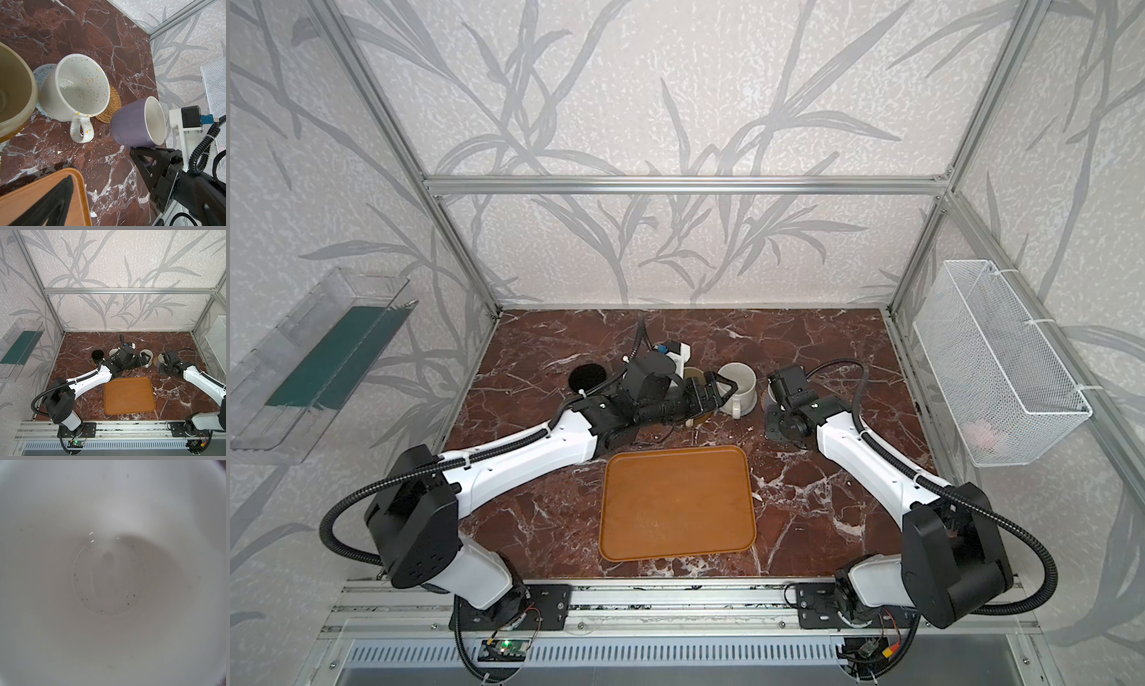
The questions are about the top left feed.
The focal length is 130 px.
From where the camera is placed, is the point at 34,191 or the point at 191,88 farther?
the point at 191,88

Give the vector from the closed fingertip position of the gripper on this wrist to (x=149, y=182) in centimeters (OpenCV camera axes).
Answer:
(4.8, 5.9, 11.4)

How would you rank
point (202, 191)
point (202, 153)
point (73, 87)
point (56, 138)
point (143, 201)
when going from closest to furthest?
point (202, 191)
point (202, 153)
point (56, 138)
point (73, 87)
point (143, 201)

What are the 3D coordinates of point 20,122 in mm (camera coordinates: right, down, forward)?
(-99, 9, 157)

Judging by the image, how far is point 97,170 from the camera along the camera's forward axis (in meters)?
0.307

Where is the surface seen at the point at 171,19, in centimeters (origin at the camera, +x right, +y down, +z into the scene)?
(27.3, -40.8, 55.5)

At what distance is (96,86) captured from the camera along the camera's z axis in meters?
0.252

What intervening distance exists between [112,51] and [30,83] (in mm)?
304

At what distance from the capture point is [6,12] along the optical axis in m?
0.243

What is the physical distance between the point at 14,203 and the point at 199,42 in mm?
719

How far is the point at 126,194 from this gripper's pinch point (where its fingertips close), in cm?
30.4

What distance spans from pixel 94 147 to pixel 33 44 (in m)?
0.225

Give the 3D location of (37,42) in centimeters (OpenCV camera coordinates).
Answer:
(-14.0, -12.6, 26.7)

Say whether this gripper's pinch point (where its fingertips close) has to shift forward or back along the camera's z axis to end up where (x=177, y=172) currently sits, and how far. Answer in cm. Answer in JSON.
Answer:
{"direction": "forward", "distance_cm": 6.3}

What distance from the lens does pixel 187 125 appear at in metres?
0.177

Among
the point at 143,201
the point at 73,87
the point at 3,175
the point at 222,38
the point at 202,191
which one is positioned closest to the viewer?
the point at 202,191

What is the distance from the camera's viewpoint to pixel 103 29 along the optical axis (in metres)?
0.393

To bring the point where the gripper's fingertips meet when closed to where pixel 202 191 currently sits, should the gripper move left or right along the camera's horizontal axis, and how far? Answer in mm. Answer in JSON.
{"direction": "right", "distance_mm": 44}

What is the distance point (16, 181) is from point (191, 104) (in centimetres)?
61.0

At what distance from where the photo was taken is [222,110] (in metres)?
0.441

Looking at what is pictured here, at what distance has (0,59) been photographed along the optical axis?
16.1 centimetres

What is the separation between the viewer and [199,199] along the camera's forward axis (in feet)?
0.256

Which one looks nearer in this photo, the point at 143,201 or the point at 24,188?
the point at 24,188

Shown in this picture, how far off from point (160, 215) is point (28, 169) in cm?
45.2

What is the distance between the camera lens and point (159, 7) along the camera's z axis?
510 millimetres

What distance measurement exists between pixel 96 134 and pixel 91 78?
132 mm

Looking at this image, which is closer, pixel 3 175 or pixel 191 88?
pixel 3 175
